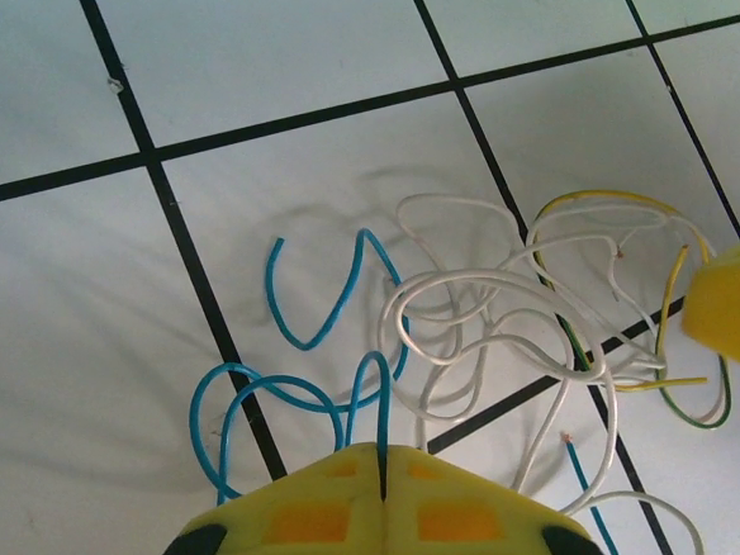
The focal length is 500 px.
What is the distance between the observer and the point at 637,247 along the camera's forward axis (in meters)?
0.179

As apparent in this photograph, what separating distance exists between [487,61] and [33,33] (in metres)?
0.135

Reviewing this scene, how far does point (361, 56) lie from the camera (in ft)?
0.517

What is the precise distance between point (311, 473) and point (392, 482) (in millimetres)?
13

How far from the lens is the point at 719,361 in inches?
7.11

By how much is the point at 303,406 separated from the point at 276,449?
12 millimetres

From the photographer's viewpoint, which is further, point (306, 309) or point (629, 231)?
point (629, 231)

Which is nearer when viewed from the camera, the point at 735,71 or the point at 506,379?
the point at 506,379

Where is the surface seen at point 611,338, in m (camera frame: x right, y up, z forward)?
(0.081, -0.021, 0.166)

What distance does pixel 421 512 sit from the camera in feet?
0.224

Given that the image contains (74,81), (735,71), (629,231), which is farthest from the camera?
(735,71)

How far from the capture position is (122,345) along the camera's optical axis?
0.385 feet

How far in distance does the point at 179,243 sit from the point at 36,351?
0.040m

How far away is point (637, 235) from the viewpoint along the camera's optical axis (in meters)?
0.181

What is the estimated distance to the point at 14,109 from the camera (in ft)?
0.397

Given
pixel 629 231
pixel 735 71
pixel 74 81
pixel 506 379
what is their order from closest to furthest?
1. pixel 74 81
2. pixel 506 379
3. pixel 629 231
4. pixel 735 71

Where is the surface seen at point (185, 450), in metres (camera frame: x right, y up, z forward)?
(-0.043, -0.041, 0.117)

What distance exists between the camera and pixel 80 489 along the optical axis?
108mm

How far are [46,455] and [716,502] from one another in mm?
200

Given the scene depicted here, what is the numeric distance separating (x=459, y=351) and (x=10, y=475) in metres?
0.112

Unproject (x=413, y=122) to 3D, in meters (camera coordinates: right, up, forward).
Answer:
(0.014, 0.049, 0.159)

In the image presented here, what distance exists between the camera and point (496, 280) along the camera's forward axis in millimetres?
153
